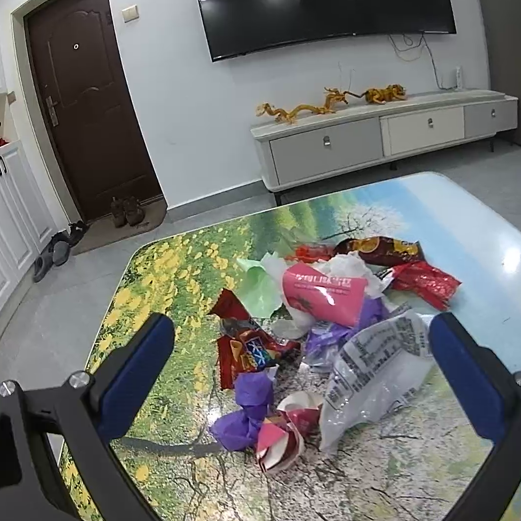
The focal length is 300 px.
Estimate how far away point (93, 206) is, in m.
2.16
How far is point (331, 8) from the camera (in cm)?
138.5
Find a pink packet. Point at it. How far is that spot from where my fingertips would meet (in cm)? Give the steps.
Where the fingertips would meet: at (301, 305), depth ≈ 13.1 cm
Pink packet: at (335, 299), depth ≈ 25.3 cm
Ahead = object depth - fingertip depth = 25.3 - 13.1 = 12.2 cm
Right of the fingertips ≈ 2.8 cm
Down from the fingertips ≈ 2.8 cm
Distance = √(ahead² + right² + down²) = √(12.2² + 2.8² + 2.8²) = 12.8 cm
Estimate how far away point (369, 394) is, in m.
0.20
